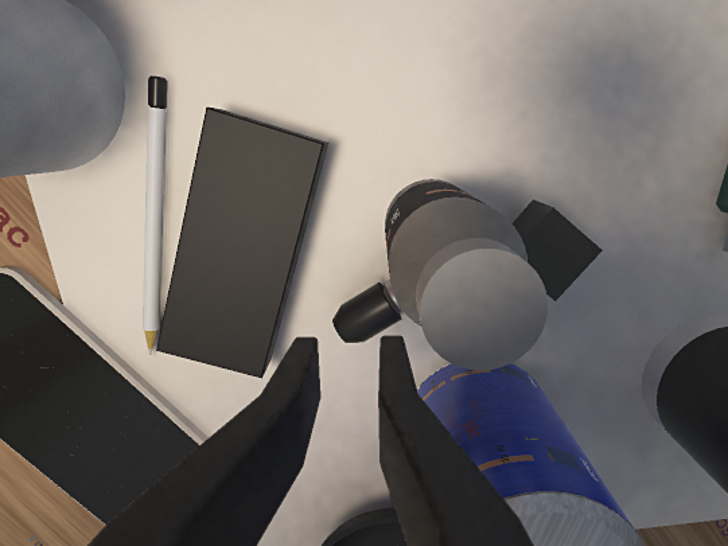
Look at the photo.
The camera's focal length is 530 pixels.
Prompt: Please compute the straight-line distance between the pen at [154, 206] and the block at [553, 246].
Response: It comes to 173 mm.

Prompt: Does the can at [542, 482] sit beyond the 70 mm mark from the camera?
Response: Yep

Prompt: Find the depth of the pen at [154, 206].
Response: The camera is 237 mm from the pen at [154, 206].

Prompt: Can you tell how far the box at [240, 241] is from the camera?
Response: It's roughly 223 mm from the lens.

